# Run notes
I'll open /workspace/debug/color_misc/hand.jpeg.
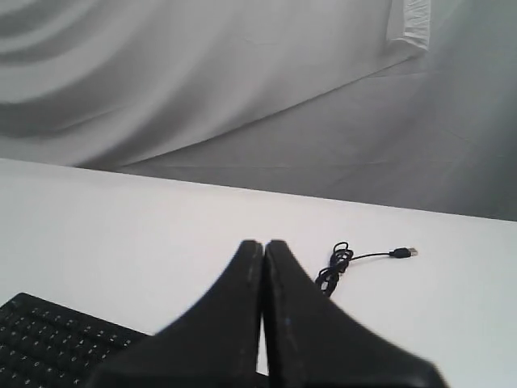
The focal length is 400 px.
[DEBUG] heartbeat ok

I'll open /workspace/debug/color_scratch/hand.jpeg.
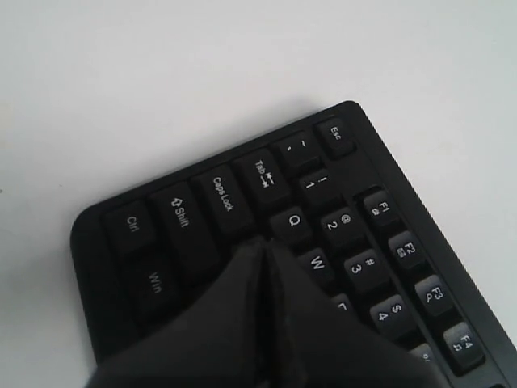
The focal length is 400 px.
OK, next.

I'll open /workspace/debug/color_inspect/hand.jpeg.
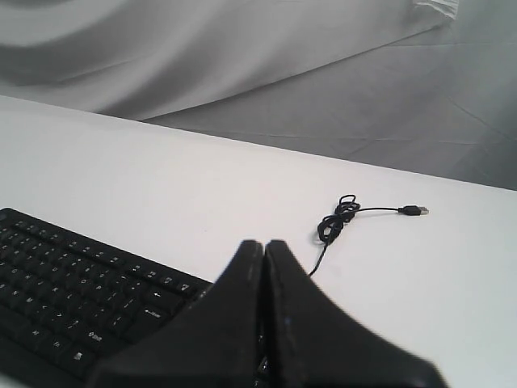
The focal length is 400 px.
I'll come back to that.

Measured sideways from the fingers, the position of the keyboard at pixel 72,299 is 0.162 m to the left.
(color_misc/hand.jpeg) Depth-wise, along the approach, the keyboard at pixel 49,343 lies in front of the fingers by 0.241 m.
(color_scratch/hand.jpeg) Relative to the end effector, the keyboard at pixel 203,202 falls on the left.
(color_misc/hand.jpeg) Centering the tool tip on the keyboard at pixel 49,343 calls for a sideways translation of 0.220 m to the left.
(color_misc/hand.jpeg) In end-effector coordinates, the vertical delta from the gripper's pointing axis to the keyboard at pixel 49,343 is 0.239 m down.
